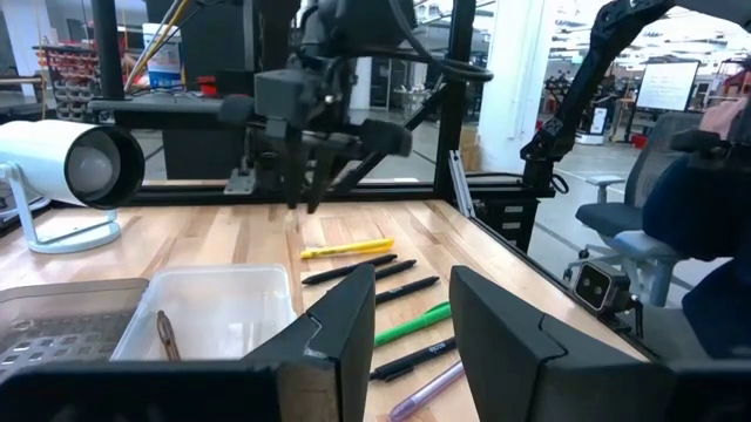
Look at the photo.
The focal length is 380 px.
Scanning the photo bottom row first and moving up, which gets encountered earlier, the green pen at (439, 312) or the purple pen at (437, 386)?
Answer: The purple pen.
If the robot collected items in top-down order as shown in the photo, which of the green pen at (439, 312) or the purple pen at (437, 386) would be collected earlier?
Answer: The green pen.
